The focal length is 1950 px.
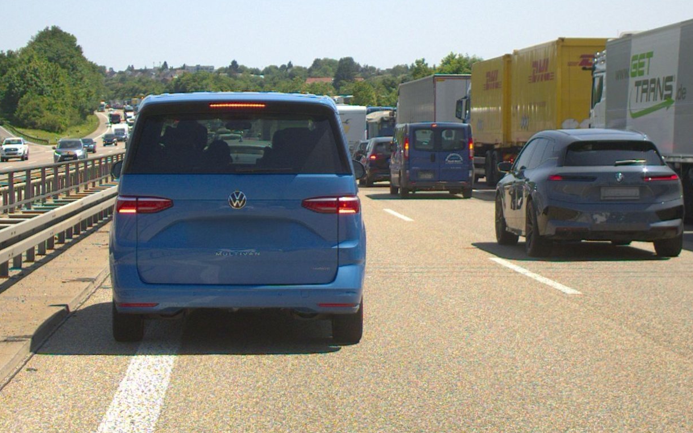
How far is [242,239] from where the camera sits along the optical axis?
13766 mm

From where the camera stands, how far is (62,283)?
1947cm

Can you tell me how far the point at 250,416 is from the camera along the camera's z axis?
11025 millimetres

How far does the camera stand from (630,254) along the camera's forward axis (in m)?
26.5

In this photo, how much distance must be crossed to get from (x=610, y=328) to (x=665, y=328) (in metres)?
0.46

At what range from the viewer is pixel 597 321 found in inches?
661

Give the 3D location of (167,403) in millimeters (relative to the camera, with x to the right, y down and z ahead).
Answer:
(-1051, 1091, 11465)

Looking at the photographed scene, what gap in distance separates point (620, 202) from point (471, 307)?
23.4ft

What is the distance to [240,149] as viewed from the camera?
1430 centimetres

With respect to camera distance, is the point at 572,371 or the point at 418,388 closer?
the point at 418,388

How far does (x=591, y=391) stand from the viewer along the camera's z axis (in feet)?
39.9

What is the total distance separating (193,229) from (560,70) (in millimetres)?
37942

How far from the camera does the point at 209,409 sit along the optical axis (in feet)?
36.6

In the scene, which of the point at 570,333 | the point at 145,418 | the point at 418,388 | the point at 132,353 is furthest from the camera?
the point at 570,333

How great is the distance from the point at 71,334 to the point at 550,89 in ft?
126

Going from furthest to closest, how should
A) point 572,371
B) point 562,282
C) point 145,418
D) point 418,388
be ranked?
point 562,282
point 572,371
point 418,388
point 145,418

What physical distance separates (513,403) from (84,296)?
745 centimetres

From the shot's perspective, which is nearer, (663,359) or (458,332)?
(663,359)

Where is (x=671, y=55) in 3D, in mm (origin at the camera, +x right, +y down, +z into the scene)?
(6155, -3041, 37133)

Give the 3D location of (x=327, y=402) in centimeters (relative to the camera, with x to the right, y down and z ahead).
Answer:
(-11, 109, 1153)

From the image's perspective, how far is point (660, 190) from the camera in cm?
2462

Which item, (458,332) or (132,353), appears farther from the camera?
(458,332)

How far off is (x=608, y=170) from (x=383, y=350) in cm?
1104
